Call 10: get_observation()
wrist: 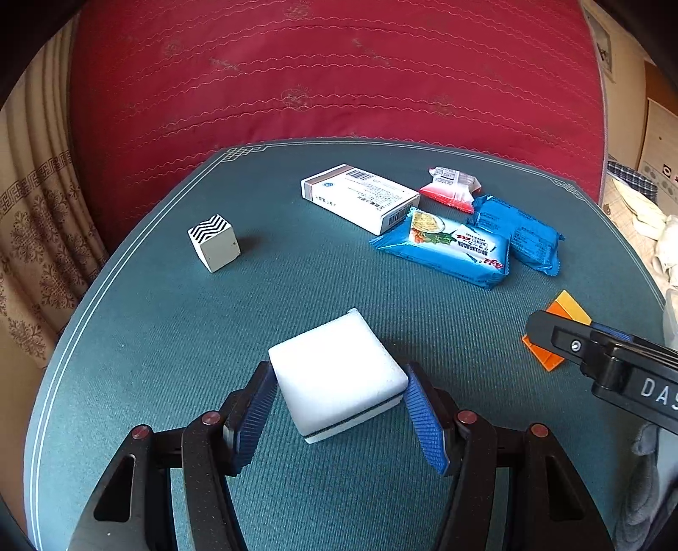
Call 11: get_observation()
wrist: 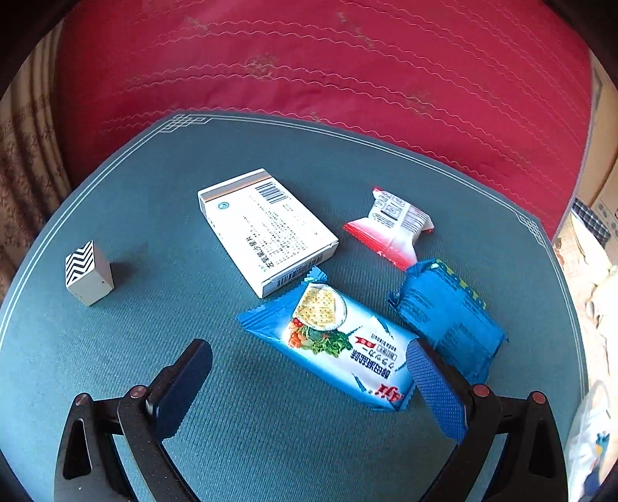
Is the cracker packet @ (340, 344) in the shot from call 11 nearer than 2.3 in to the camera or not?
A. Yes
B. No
B
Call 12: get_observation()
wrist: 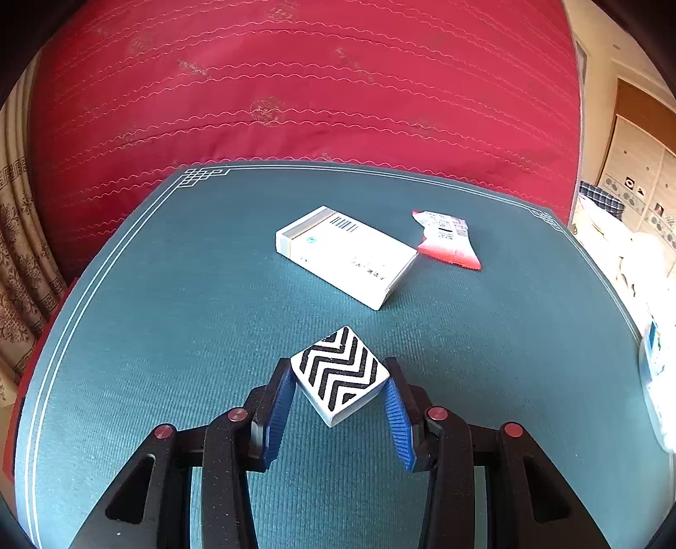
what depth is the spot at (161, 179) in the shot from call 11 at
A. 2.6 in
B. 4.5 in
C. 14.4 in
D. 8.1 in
D
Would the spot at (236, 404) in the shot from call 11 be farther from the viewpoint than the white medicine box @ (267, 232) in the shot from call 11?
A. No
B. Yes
A
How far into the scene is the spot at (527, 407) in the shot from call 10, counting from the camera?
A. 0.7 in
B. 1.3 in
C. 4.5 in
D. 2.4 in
C
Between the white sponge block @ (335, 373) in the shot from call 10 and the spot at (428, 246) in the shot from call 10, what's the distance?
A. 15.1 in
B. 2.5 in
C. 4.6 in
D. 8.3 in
C
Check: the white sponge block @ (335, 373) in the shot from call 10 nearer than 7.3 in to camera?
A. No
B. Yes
B
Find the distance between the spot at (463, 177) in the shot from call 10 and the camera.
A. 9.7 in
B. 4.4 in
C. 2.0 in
A
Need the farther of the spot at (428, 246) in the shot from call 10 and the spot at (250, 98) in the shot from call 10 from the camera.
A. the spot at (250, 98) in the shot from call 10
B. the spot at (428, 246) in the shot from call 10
A
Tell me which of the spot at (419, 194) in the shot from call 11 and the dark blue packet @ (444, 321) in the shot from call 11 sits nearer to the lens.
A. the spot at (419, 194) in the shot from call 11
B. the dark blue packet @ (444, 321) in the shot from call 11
B
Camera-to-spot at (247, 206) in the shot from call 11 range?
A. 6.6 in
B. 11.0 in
A
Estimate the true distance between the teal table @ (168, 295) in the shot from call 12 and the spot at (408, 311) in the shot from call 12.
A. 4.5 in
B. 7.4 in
B
